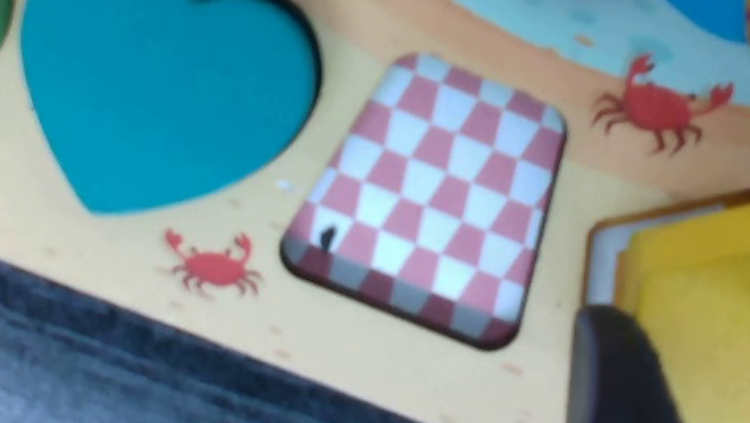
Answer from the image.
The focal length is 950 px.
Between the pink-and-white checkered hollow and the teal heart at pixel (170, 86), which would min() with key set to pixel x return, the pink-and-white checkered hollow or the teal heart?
The teal heart.
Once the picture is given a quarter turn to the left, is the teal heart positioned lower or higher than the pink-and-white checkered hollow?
Lower.
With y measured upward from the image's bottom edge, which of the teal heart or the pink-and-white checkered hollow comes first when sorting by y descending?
The teal heart.
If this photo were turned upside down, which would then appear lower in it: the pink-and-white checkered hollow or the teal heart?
The teal heart.
